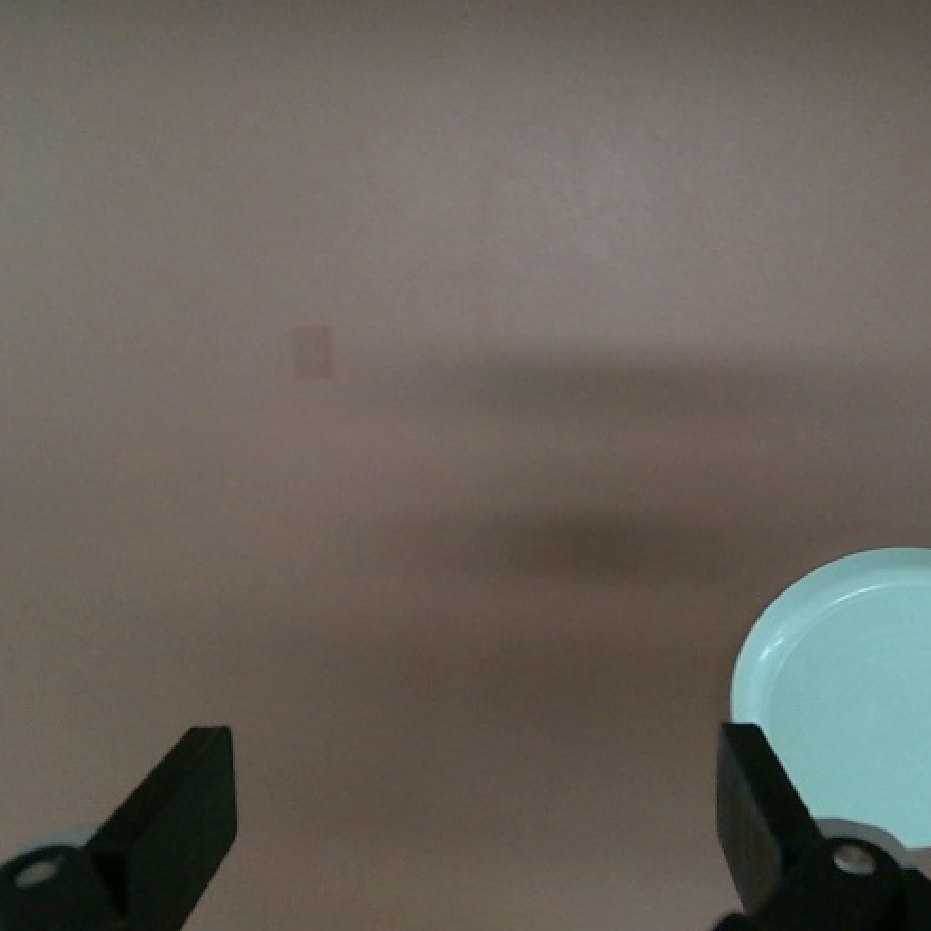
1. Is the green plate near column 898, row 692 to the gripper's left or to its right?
right
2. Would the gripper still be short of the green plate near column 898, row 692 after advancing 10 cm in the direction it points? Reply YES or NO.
YES
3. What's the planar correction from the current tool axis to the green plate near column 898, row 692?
20.4 cm to the right; 9.7 cm down
